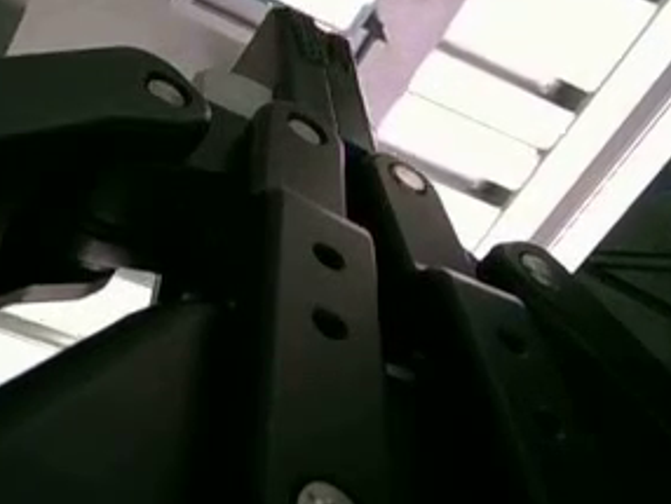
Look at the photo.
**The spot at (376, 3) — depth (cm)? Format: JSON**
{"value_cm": 25.2}

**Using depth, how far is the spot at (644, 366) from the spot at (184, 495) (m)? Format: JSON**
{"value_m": 0.065}

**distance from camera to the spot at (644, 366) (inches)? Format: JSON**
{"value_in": 4.6}

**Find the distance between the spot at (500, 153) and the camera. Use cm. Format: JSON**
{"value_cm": 29.8}

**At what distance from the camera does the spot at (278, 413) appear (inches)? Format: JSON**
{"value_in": 2.9}

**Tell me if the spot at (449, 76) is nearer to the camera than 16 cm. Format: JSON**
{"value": false}

